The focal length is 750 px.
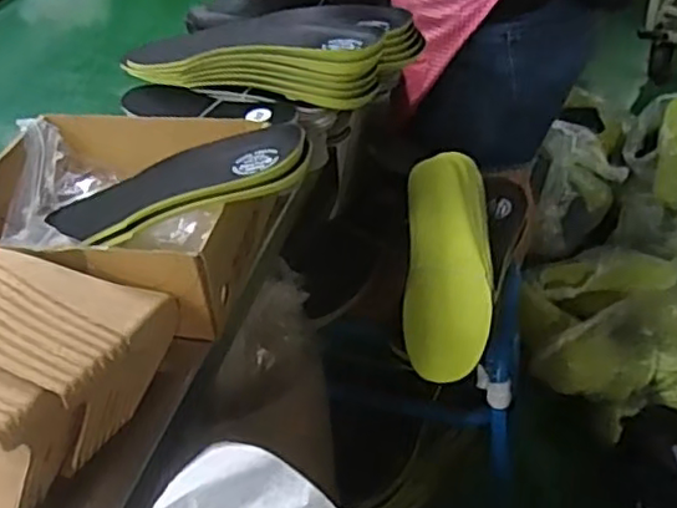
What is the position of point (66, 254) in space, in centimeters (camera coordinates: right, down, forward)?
(-22.4, 0.0, 59.4)

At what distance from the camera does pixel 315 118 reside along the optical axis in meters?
0.783

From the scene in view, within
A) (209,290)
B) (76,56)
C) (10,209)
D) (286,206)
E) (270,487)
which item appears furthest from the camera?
(76,56)

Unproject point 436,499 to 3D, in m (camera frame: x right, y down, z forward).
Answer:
(0.147, 0.380, 1.204)

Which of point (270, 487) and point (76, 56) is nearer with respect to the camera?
point (270, 487)

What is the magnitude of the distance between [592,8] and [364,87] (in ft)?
1.384

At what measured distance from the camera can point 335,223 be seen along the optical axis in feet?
3.320

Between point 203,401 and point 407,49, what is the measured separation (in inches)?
18.78

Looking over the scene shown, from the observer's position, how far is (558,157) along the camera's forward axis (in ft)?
5.230

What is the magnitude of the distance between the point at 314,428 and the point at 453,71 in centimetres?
51.0

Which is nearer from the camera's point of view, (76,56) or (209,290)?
(209,290)

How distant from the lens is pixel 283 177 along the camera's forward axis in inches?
24.65

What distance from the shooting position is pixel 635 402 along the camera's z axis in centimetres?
131.6

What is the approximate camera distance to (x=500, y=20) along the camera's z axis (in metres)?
0.978

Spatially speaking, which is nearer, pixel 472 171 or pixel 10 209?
pixel 10 209

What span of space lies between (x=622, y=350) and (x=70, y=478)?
1.086 meters

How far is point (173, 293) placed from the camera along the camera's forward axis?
0.602 meters

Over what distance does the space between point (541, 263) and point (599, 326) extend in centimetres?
32.6

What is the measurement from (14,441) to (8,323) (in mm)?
85

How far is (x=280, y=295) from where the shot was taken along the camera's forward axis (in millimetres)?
846

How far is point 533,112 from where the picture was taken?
3.502 feet

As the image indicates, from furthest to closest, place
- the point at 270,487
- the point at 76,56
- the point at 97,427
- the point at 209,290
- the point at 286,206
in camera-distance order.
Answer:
the point at 76,56 → the point at 286,206 → the point at 209,290 → the point at 97,427 → the point at 270,487

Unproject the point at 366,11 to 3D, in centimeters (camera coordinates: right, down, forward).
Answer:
(3.3, -29.8, 90.7)
